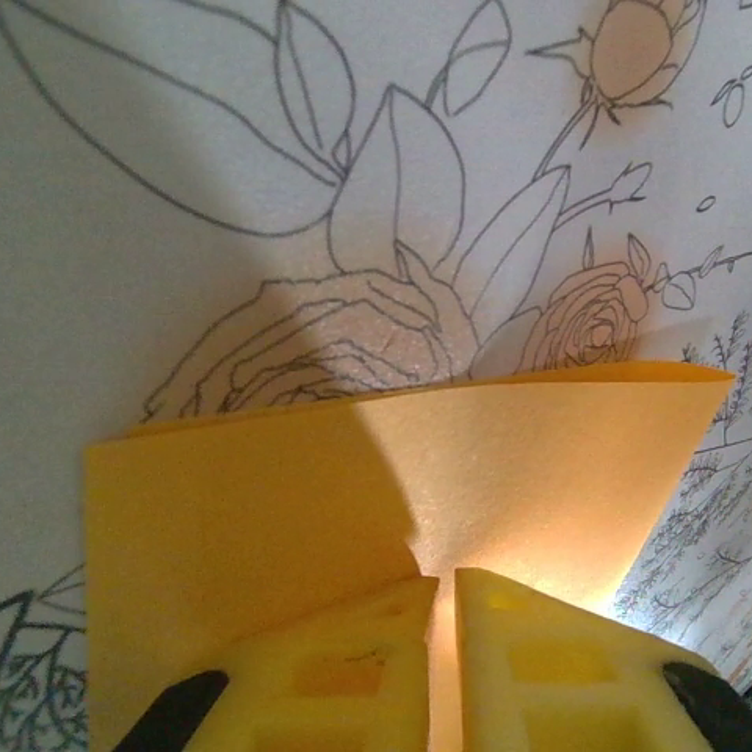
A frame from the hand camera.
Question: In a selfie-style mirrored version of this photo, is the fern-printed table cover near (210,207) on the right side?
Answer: Yes.

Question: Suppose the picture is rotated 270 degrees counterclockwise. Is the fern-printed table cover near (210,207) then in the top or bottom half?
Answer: Top.

